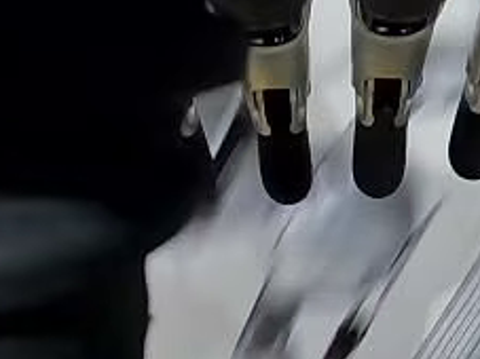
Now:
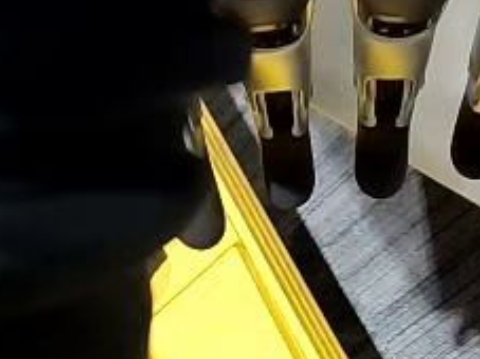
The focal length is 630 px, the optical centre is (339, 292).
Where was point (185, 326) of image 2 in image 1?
out of view
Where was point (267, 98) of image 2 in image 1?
on the gripper
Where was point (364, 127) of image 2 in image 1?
on the gripper
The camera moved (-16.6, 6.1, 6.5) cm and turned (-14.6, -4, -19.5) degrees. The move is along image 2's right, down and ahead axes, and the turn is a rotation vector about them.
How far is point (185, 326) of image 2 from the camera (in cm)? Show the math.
In image 1: out of view, so can't triangulate
Depth ~ 48.3 cm
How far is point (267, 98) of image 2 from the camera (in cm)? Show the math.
In image 1: it moves with the camera, so can't triangulate
Depth ~ 14.3 cm
